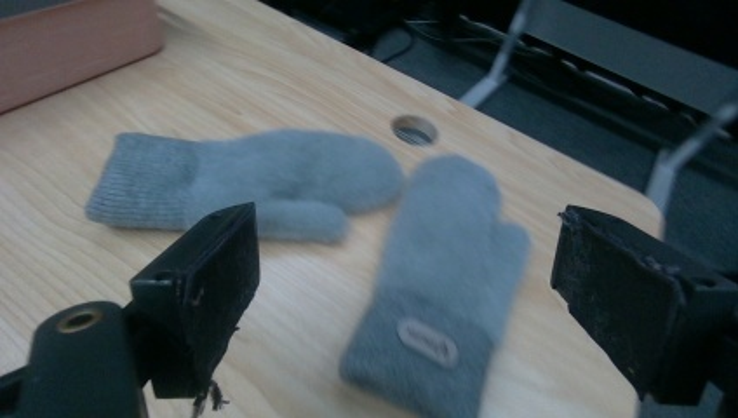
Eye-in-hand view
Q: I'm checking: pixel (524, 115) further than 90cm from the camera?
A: Yes.
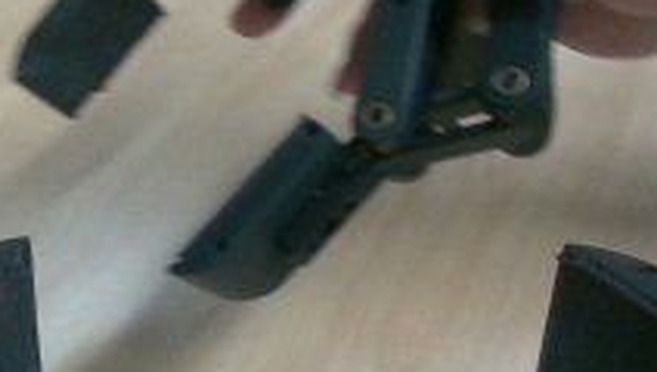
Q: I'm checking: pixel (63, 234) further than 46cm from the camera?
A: No.
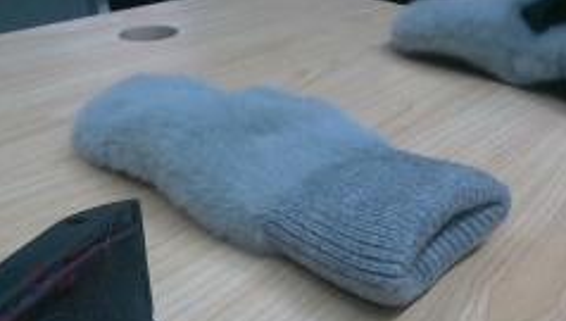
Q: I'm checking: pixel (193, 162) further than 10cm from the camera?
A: Yes.
